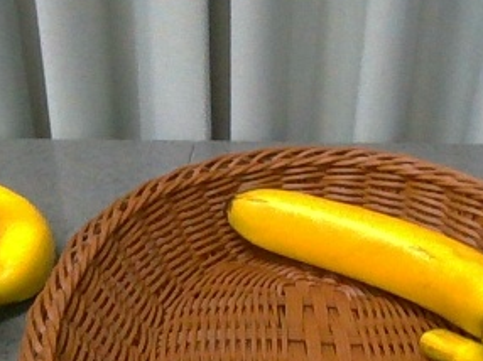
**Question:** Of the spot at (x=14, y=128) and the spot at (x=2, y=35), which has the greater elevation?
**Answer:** The spot at (x=2, y=35) is higher.

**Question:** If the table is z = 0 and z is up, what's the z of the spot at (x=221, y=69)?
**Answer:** Its height is 2.3 inches.

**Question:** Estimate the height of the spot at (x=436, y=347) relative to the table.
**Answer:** It's 0.9 inches up.

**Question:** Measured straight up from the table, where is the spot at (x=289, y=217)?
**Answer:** Its height is 2.0 inches.

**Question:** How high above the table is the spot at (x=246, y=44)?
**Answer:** It's 3.3 inches up.

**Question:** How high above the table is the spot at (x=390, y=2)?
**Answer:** Its height is 4.8 inches.

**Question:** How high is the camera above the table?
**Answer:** It's 8.9 inches up.

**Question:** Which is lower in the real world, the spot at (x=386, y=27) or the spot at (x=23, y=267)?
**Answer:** It's the spot at (x=23, y=267).

